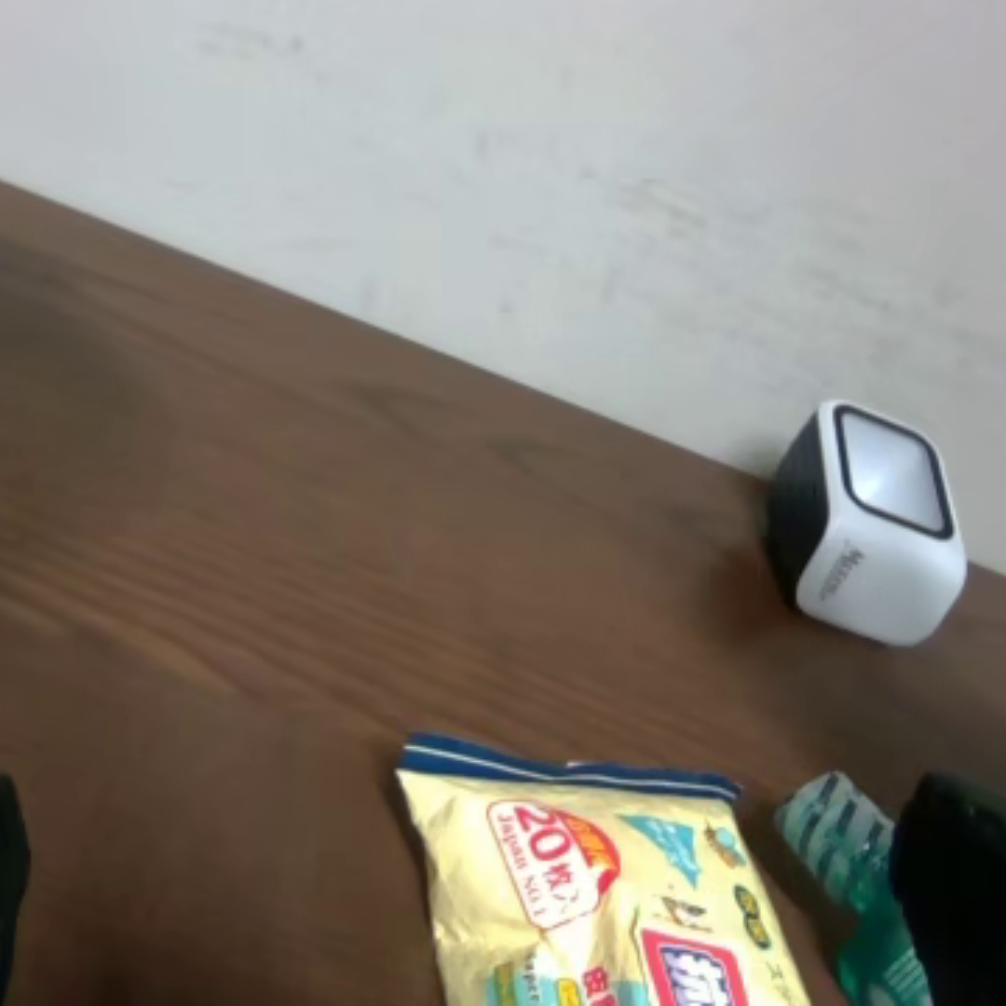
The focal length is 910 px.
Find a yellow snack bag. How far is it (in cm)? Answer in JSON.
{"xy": [599, 906], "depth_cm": 25.5}
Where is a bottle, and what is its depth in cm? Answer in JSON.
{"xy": [836, 828], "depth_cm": 32.7}
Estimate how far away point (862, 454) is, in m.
0.517
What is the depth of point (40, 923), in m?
0.231
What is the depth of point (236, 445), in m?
0.436
